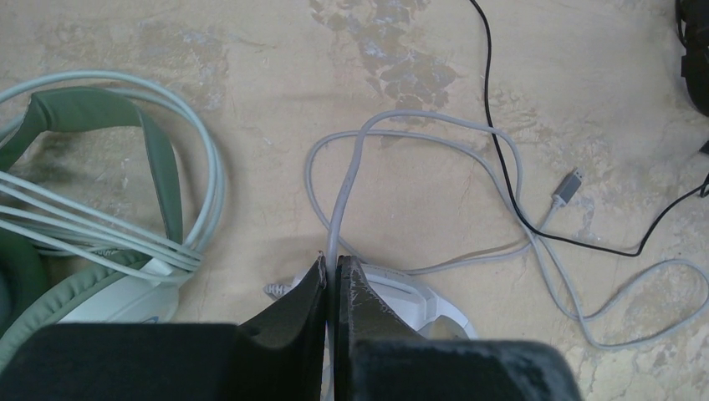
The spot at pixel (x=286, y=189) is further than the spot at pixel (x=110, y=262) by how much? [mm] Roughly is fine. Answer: I'd say 108mm.
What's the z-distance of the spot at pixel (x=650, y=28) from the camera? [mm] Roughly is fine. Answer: The spot at pixel (x=650, y=28) sits about 443mm away.
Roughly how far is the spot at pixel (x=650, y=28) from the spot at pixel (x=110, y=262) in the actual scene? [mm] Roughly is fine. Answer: Roughly 616mm.
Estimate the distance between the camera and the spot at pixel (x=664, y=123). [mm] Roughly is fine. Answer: 436mm, roughly.
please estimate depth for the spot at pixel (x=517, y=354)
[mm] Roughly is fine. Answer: Close to 34mm.
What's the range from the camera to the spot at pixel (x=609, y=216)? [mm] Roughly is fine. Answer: Close to 405mm.
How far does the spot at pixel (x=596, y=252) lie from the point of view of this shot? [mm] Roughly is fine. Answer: I'd say 397mm.
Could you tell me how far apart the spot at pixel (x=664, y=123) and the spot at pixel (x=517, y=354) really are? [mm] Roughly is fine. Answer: It comes to 551mm.
